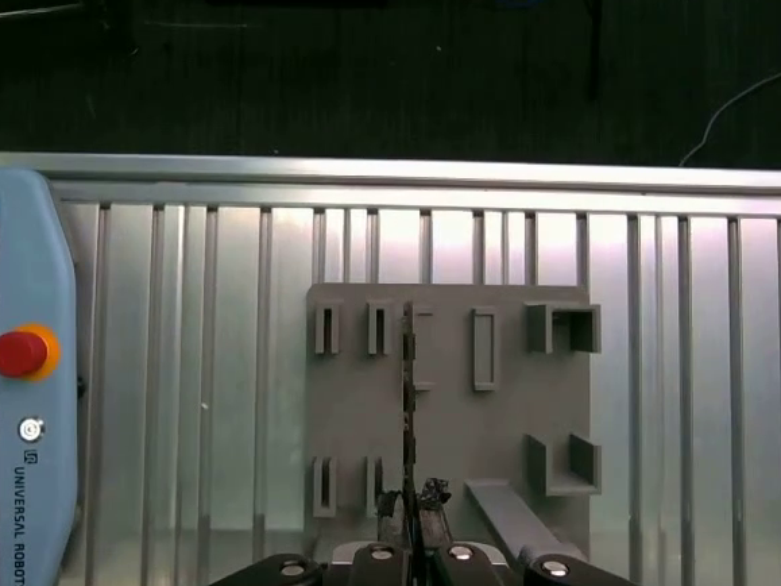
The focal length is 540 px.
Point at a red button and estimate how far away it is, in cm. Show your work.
Location: (18, 354)
Edge pixels: (19, 331), (19, 377)
Span in pixels = 377 - 331 = 46 px
True span ~ 2.8 cm
Distance from the camera = focal length * true span / span in pixels = 540 * 2.8 / 46 = 32.9 cm
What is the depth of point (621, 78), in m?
1.25
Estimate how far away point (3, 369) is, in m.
0.32
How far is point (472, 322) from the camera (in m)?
0.39
